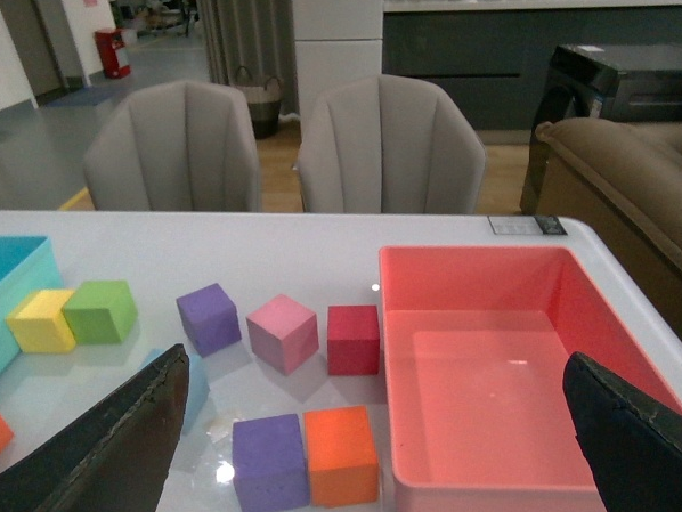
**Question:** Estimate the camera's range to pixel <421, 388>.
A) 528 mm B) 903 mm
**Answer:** A) 528 mm

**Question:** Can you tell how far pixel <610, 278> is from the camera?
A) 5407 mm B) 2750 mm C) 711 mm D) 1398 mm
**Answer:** C) 711 mm

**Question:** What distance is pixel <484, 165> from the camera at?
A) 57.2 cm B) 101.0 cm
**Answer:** B) 101.0 cm

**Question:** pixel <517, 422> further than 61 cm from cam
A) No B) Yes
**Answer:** A) No

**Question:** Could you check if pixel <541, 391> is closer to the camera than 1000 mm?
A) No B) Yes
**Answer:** B) Yes

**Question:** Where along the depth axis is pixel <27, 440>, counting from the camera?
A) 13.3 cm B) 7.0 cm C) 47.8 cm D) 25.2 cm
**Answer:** C) 47.8 cm

